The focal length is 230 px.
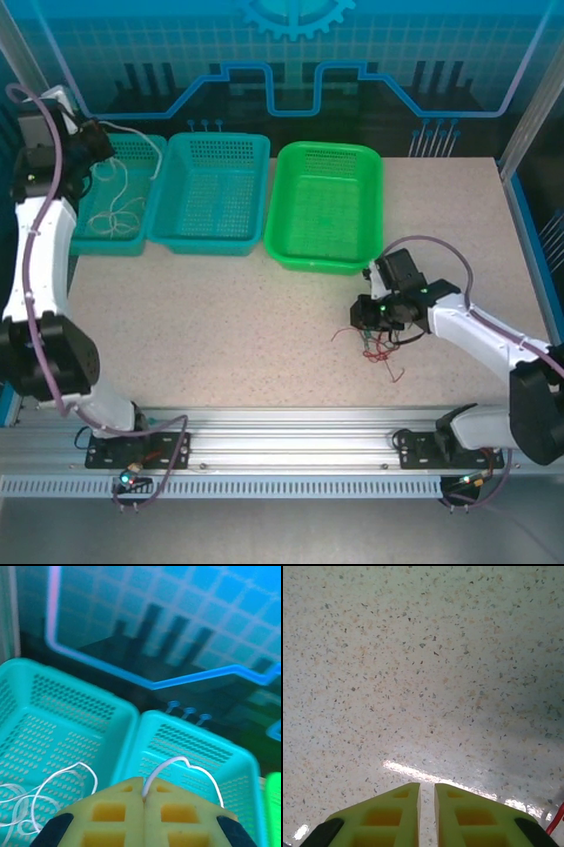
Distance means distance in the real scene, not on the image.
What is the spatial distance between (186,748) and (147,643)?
0.25 meters

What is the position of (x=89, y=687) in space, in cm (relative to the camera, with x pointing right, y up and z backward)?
(-9.7, 3.6, -43.9)

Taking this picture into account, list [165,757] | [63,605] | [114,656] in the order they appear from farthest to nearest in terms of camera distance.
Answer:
[165,757] > [114,656] > [63,605]

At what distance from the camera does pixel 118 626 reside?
0.37m

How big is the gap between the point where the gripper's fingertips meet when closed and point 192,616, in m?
0.30

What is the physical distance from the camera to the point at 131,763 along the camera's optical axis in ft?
1.23

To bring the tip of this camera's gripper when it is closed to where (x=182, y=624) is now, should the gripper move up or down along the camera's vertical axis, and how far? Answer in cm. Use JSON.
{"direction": "up", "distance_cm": 15.8}

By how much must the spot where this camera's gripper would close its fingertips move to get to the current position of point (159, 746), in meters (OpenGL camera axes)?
(0.039, -0.055, -0.415)

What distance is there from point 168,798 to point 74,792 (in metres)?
0.39

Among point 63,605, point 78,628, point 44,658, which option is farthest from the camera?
point 44,658

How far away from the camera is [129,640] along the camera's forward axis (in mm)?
380

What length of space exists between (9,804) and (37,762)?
0.08m

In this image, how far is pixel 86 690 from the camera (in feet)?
1.44

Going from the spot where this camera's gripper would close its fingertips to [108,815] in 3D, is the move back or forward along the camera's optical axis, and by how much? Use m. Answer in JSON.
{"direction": "back", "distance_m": 0.020}

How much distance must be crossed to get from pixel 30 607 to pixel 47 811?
338 mm

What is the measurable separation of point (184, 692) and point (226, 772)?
21.4 centimetres

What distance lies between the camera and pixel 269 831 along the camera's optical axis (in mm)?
399

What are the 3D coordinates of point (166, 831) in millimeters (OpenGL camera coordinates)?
(6, -32, -57)

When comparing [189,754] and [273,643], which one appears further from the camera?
[189,754]

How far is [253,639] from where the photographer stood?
0.34 m

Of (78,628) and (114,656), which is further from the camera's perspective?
(114,656)

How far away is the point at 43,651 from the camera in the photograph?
43.0 cm

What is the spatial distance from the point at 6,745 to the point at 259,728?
0.50 m

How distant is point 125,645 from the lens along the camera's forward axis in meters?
0.39

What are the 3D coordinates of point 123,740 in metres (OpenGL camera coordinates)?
(-0.030, -0.060, -0.405)

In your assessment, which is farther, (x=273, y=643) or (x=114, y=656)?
(x=114, y=656)

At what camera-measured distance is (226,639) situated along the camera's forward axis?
348 mm
